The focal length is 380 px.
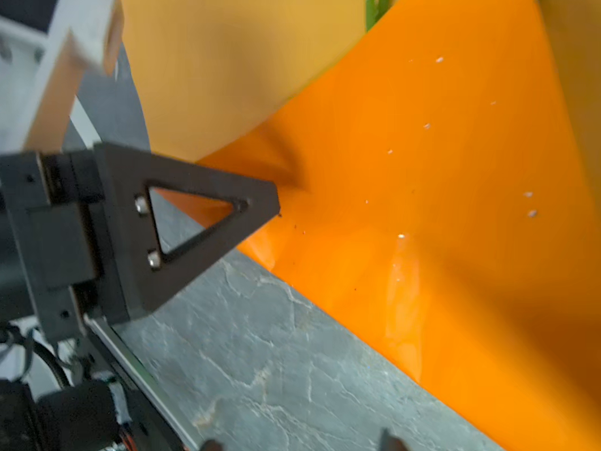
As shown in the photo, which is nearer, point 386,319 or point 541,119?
point 541,119

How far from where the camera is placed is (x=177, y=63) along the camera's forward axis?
299mm

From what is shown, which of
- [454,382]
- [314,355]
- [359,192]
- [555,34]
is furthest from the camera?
[314,355]

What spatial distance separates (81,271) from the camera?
135 mm

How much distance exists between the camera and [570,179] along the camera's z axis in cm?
14.1

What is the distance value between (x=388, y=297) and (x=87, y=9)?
179 mm

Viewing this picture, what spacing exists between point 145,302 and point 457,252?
132mm

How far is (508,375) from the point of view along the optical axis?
0.152 m

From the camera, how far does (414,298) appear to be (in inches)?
7.03

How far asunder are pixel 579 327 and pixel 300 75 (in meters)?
0.175

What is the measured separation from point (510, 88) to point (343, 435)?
178mm

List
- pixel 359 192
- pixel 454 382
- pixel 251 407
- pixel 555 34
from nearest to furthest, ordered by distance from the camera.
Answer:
1. pixel 555 34
2. pixel 454 382
3. pixel 359 192
4. pixel 251 407

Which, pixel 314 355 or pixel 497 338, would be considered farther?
pixel 314 355

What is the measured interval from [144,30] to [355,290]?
0.276 m

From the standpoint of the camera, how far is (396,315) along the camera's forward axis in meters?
0.184

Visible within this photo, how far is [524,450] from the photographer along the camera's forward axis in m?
0.150

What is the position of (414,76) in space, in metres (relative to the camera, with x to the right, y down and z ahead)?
(0.052, -0.063, 0.177)

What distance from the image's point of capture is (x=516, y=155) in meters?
0.151

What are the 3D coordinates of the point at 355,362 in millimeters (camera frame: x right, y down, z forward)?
(29, 69, 201)

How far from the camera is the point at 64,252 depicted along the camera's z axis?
0.439 ft

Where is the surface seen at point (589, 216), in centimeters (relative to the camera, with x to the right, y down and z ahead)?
(10.4, -0.3, 13.7)

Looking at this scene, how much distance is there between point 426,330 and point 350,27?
146 mm

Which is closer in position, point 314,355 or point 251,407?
point 314,355
